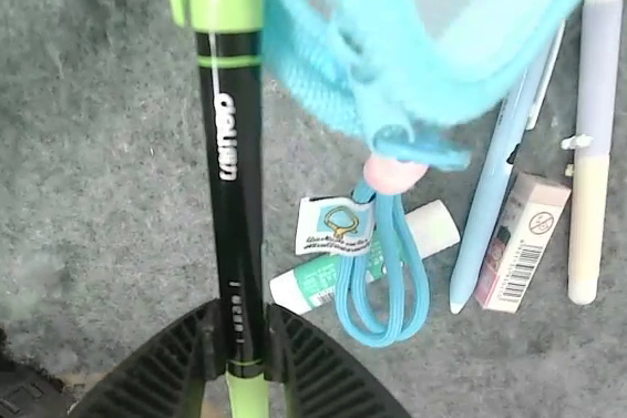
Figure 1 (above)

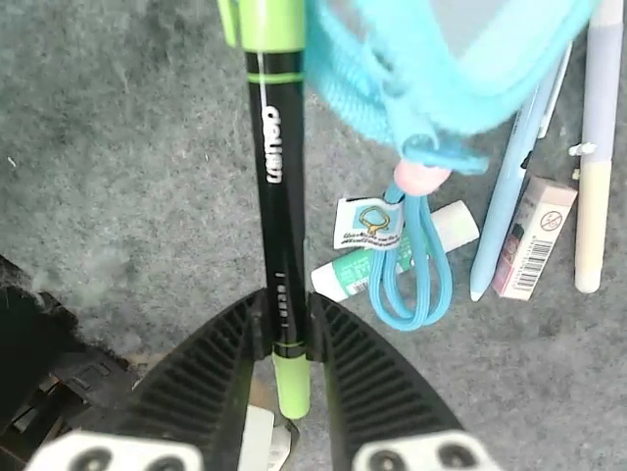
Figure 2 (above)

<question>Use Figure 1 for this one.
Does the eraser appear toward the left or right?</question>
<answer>Right</answer>
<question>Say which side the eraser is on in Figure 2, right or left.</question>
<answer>Right</answer>
